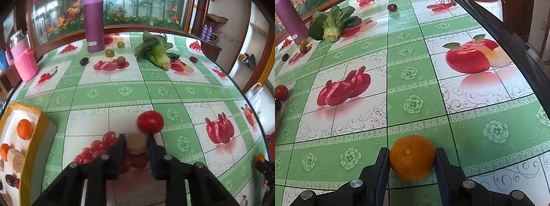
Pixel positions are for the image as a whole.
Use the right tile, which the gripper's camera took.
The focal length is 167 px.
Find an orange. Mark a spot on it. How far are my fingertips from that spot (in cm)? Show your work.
Where the fingertips would meet: at (411, 155), depth ≈ 12.9 cm
Orange: at (412, 161), depth ≈ 10.3 cm
Forward = object depth - fingertip depth = 10.3 - 12.9 = -2.6 cm
Right of the fingertips ≈ 0.0 cm
Down from the fingertips ≈ -0.3 cm
Distance = sqrt(forward^2 + right^2 + down^2) = sqrt((-2.6)^2 + 0.0^2 + (-0.3)^2) = 2.6 cm
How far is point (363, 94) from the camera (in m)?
0.195
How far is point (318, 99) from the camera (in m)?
0.215
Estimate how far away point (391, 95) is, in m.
0.183
